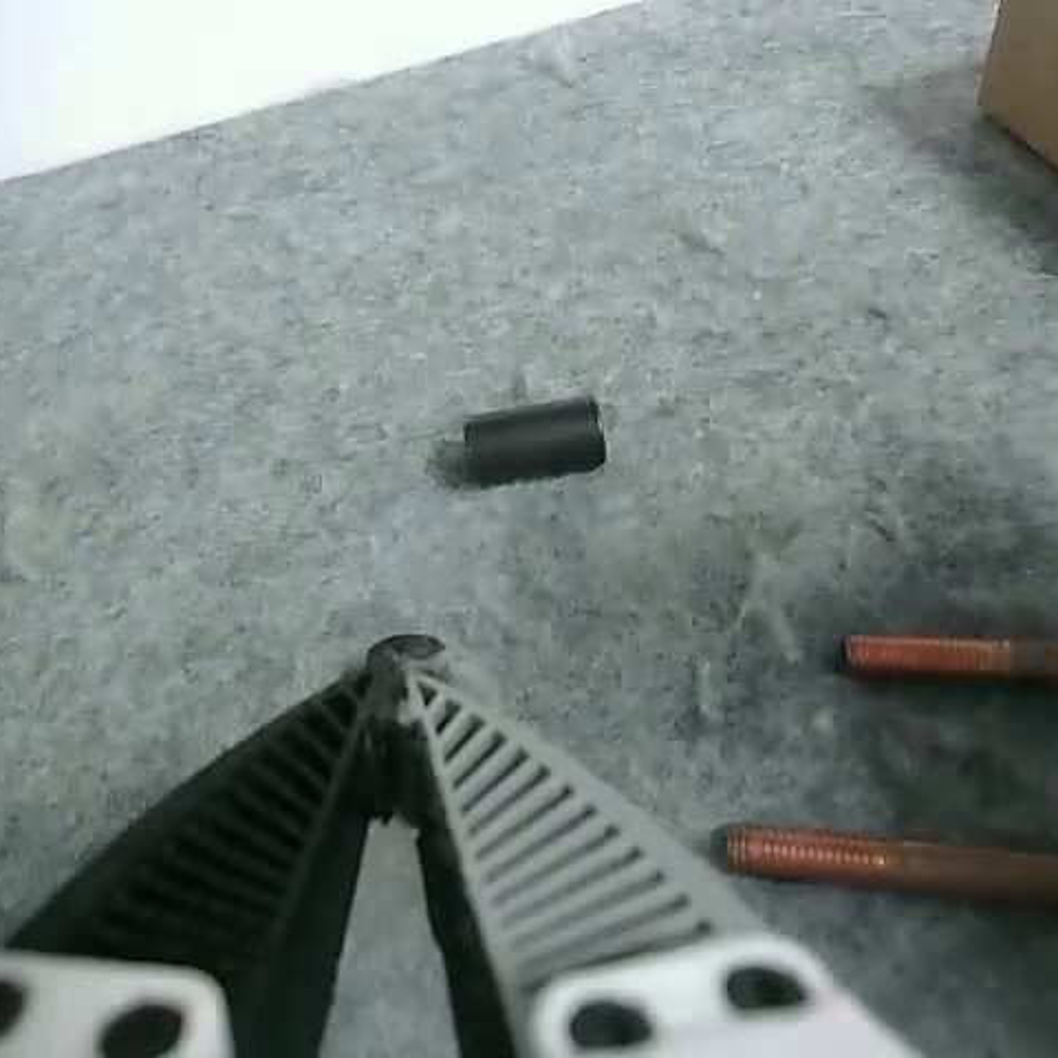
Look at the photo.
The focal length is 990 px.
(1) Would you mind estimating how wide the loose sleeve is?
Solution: 18 millimeters.
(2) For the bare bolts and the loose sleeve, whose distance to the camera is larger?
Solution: The loose sleeve.
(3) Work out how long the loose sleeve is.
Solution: 35 millimeters.
